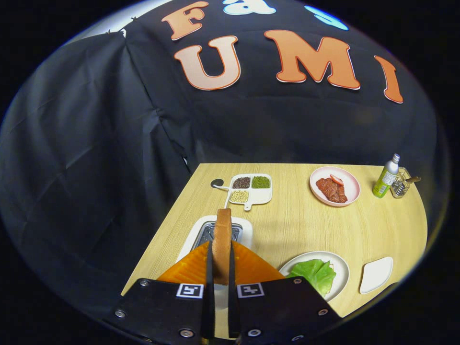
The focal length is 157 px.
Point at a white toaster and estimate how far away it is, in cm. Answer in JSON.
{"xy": [245, 227], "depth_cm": 26.3}
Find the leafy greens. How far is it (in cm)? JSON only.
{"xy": [315, 274], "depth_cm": 25.0}
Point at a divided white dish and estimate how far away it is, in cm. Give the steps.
Pixel: (262, 196)
Edges: (230, 192), (272, 192)
Apparent size = 272 - 230 = 42 px
Real size ~ 14.8 cm
Depth = focal length * real size / apparent size = 157 * 14.8 / 42 = 55.3 cm
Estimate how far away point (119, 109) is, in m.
0.594
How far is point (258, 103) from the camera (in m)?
0.612
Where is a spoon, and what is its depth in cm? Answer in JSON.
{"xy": [221, 186], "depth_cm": 61.3}
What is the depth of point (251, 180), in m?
0.580
